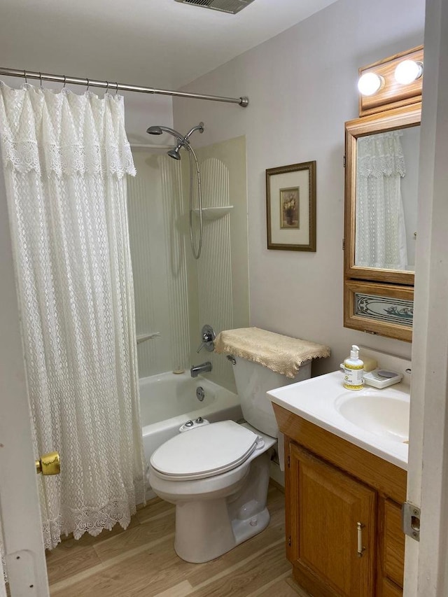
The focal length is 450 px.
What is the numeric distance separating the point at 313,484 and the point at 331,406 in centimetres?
30

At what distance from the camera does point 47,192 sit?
1.97 m

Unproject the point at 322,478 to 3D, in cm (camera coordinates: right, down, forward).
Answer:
(35, 65, 163)

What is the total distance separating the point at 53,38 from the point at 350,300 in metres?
1.90

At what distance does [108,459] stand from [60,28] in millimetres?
2056

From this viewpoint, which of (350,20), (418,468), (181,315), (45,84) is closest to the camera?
(418,468)

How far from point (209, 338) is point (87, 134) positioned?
1482mm

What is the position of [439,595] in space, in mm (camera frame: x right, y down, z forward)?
(370, 510, 782)

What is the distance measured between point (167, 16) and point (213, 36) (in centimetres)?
29

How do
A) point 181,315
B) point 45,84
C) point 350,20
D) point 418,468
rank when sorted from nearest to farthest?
point 418,468
point 350,20
point 45,84
point 181,315

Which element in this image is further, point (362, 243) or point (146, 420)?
point (146, 420)

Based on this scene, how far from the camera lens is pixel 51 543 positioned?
2.12 m

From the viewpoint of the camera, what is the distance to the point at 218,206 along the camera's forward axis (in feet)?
9.11

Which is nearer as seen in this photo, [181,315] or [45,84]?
[45,84]

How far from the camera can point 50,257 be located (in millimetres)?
2010

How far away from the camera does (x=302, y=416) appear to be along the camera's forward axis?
164 cm

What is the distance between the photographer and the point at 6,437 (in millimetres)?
652

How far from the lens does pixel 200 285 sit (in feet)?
10.2

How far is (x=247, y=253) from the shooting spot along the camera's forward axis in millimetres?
2600

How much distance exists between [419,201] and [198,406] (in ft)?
8.18

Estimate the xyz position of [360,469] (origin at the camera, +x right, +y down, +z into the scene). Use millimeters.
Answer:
(438, 548, 1454)

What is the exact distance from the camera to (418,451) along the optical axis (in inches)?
31.8

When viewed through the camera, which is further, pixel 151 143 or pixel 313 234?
pixel 151 143
